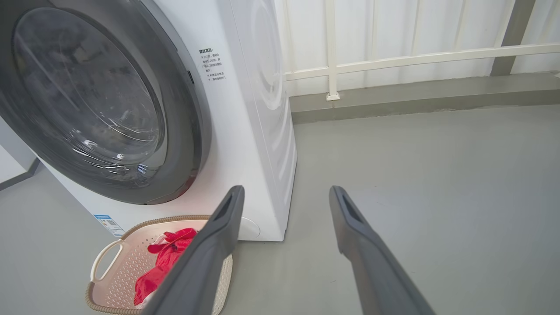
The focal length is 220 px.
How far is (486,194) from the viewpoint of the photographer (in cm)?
54.5

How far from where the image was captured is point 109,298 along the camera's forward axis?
16.83 inches

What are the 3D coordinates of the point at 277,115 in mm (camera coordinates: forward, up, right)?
(522, 105, -11)

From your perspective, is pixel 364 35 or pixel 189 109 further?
pixel 364 35

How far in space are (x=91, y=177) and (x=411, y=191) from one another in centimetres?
80.1

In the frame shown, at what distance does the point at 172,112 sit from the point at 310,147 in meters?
0.635

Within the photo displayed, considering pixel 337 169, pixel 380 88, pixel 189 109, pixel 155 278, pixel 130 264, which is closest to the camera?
pixel 189 109

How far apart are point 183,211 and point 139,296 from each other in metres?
0.185

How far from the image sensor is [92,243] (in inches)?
26.40

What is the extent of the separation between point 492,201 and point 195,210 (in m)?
0.743

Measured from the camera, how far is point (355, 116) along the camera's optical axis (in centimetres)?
98.6

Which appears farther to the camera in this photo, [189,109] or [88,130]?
[88,130]

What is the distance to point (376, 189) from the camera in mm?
639

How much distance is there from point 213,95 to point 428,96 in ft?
3.205

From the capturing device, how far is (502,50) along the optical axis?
842 mm

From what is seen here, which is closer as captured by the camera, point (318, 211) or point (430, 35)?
point (318, 211)

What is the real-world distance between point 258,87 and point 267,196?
0.708ft

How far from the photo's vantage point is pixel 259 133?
391 millimetres

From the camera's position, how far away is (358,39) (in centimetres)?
91.6

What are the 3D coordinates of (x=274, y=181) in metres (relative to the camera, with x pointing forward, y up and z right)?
(0.467, -0.052, -0.016)

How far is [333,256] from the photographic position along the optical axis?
1.608 feet

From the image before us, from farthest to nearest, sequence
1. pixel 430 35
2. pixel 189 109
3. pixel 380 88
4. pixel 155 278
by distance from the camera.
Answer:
1. pixel 380 88
2. pixel 430 35
3. pixel 155 278
4. pixel 189 109

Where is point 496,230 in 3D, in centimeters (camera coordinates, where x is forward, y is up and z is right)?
(46.2, -16.3, 48.6)
